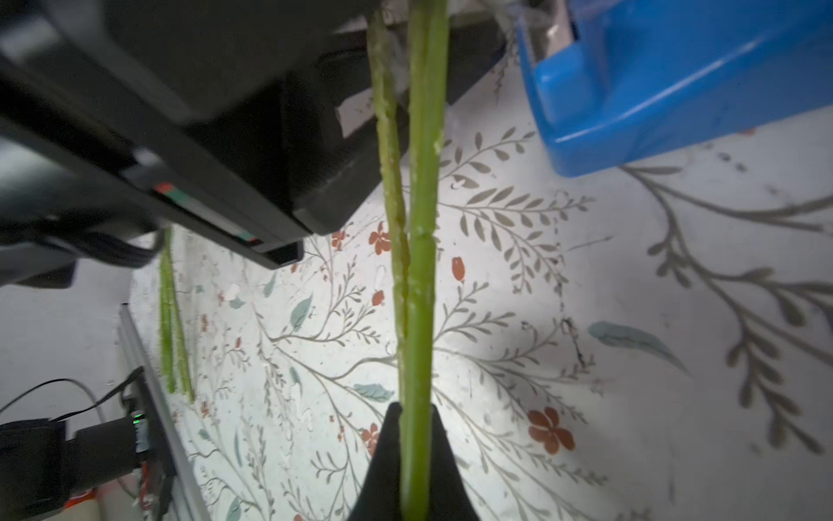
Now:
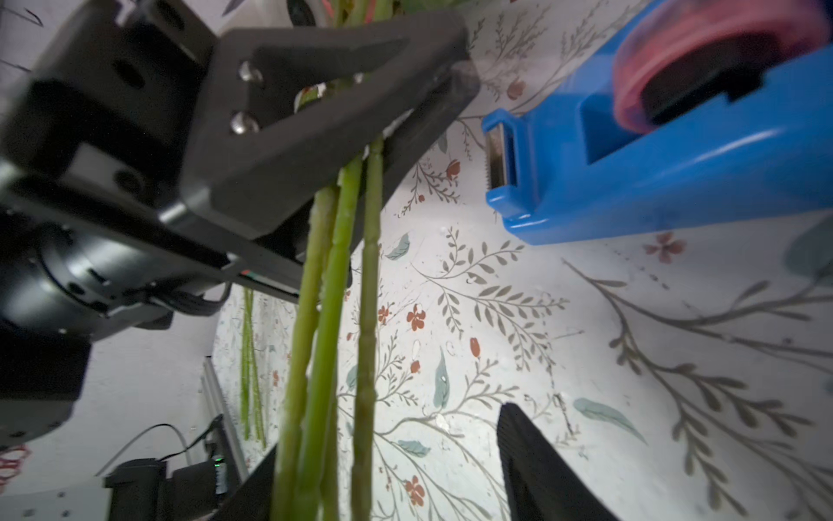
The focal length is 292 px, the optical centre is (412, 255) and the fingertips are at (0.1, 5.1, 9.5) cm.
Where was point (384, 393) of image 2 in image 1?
[337, 331]
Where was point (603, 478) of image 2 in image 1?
[622, 417]
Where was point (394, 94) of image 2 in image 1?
out of view
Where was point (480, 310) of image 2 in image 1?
[469, 221]
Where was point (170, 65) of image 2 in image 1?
out of view
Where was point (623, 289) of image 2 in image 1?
[676, 177]
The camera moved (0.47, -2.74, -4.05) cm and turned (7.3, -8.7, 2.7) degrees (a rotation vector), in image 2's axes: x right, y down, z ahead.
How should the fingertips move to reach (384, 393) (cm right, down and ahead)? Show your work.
Same point in image 1: (337, 331)
Lens distortion: small, but non-square pixels can throw off triangulation
Depth by eye: about 21.0 cm
Right of the camera: about -2.1 cm
Down from the camera: about 9.3 cm
From the fingertips = (right, down, depth) - fingertips = (-2.1, 9.3, 21.0) - (0.1, 5.1, 9.5) = (-2.2, 4.2, 11.5) cm
Between the fingers? no
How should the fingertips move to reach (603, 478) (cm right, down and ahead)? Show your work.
Same point in image 1: (622, 417)
Lens distortion: small
Without the rotation = (622, 417) rotated by (-7.3, 8.7, -2.7) degrees = (734, 485)
Disparity in x = 734 - 603 = 131 px
Pixels from centre = 734 - 412 = 322 px
Depth = (focal length * move right - pixels from centre * move ahead) / disparity = (292 * 0.47 - 322 * (-4.05)) / 131 = (137.24 - (-1304.1)) / 131 = 1441.34 / 131 = 11.0 cm
Right of the camera: about 7.2 cm
Down from the camera: about 7.9 cm
From the fingertips = (right, down, depth) - fingertips = (7.2, 7.9, 11.0) - (0.1, 5.1, 9.5) = (7.1, 2.8, 1.5) cm
Between the fingers? no
